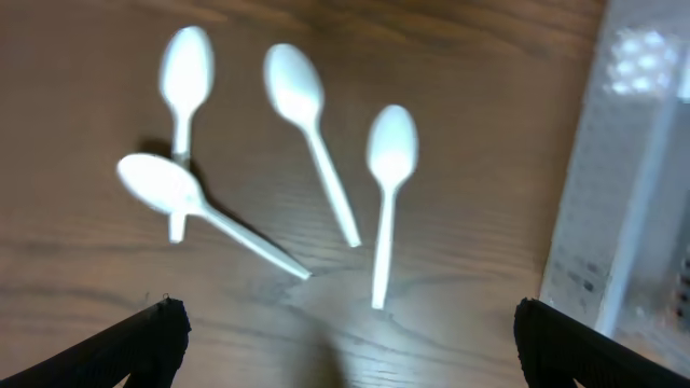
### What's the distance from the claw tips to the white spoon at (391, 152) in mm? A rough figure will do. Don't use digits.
One hundred ninety-five millimetres

